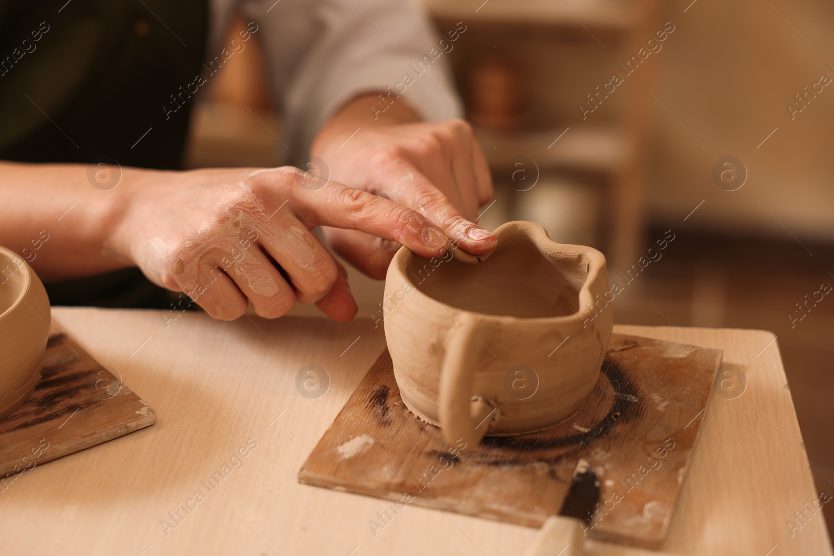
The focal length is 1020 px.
Find the distance between the spot at pixel [623, 384] and the camera. No need to be exact. Tell me briefly. Answer: Looks like 20 inches.
Camera-to-unfired clay mug @ [498, 333] range? No need to be exact. Answer in a sentence. Answer: Its depth is about 18 inches.
Could you figure out which of the spot at pixel [351, 242] and the spot at pixel [561, 254] is farther away? Tell me briefly. Answer: the spot at pixel [351, 242]
What distance separates the mug handle @ [460, 387] from the unfired clay mug @ [498, 333]? No need to be exact. Tell me briefly. Answer: ~1 inch
So how far is the wooden work board @ [536, 464] from the spot at pixel [561, 254]? No need to be exact. Tell me briefly. Answer: Approximately 4 inches.
Which one is closer to the lens, the wooden work board @ [536, 464] or the spot at pixel [109, 346], in this image? Answer in a sentence. Answer: I'd say the wooden work board @ [536, 464].
What's the depth of the mug handle in this frame? No need to be exact. Tell me briefly. Answer: Roughly 17 inches from the viewpoint.
